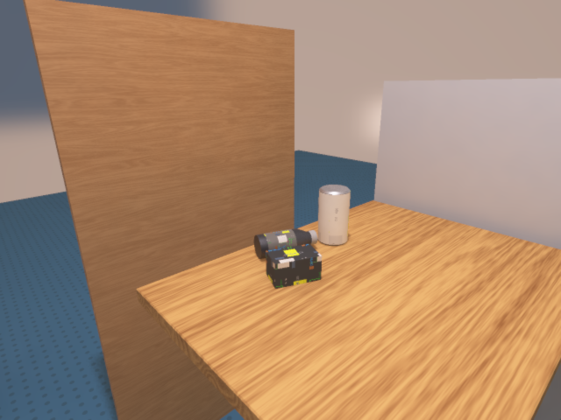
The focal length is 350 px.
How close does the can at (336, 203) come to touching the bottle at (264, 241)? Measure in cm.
2.1
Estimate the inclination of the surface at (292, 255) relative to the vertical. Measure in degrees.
89
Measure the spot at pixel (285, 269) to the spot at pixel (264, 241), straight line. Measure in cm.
10.7
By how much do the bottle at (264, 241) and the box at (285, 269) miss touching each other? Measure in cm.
4.5
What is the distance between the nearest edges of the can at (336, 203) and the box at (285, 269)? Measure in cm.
10.1
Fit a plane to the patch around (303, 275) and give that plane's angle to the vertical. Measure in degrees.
0
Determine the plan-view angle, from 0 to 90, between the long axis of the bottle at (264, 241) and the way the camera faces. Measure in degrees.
69
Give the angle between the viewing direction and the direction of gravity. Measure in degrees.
70
